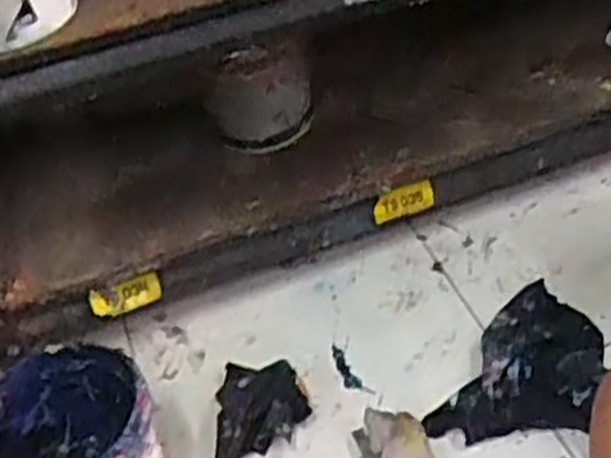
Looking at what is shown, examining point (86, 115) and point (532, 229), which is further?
point (532, 229)

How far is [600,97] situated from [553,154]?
7.7 centimetres

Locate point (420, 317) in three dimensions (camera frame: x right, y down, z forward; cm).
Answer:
(10.9, 8.4, 83.4)

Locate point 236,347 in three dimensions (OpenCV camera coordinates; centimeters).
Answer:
(-6.4, 11.1, 85.4)

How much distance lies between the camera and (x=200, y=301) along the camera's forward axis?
0.895m

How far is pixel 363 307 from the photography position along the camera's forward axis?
0.856 m

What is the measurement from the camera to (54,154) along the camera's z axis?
78.8 cm

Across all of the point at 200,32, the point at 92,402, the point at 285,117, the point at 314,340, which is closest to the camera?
the point at 200,32

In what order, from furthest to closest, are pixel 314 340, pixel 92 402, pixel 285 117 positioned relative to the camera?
1. pixel 285 117
2. pixel 314 340
3. pixel 92 402

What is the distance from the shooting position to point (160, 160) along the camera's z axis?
33.92 inches

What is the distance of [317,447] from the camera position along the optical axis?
0.754m

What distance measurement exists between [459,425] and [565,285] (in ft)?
0.609

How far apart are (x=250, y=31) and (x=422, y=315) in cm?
31.5

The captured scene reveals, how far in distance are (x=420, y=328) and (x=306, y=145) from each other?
0.258 meters

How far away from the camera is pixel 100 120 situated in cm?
77.2

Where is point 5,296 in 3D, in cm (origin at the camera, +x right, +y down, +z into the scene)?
(-25.8, 5.7, 79.8)

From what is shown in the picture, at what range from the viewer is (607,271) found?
32.80 inches

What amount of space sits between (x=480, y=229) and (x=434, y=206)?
5.8 centimetres

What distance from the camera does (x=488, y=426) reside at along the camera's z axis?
718mm

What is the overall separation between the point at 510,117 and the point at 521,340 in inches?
10.69

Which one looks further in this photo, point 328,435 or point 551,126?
point 551,126

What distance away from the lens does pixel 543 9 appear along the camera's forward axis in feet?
2.758

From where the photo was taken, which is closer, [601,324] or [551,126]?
[601,324]
